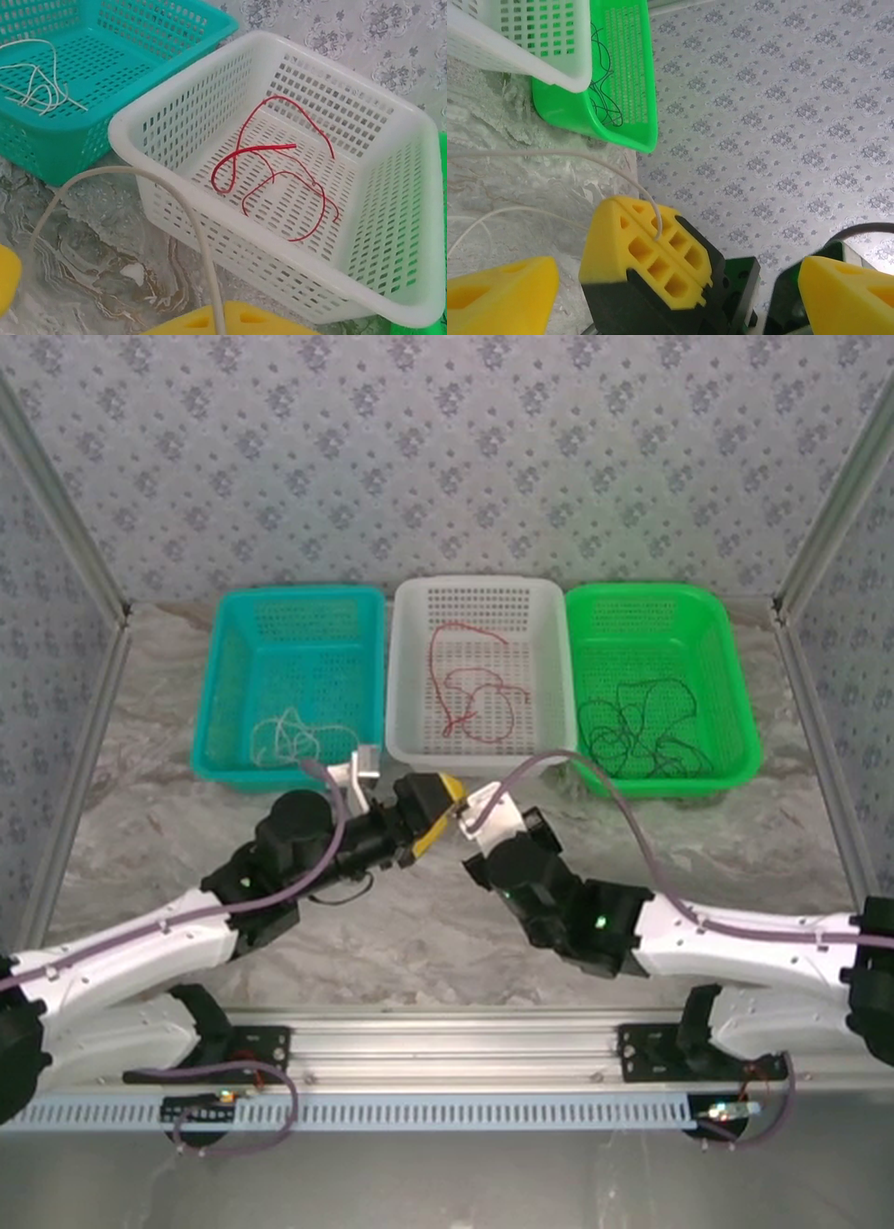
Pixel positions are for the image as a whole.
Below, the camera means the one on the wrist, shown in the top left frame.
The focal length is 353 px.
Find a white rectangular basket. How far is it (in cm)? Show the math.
Position in the image: (436, 224)
Edges: (154, 88), (445, 262)
Size in pixels = √((445 − 154)² + (262 − 88)²) = 339 px
Actual size ≈ 26.3 cm
Distance = focal length × actual size ÷ size in pixels = 353 × 26.3 ÷ 339 = 27.4 cm
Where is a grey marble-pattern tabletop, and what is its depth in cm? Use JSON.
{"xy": [120, 278], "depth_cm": 28.6}
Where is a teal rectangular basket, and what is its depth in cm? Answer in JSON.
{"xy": [39, 147], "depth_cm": 27.0}
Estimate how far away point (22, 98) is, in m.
0.396
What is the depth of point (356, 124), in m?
0.481
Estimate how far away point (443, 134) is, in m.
0.444
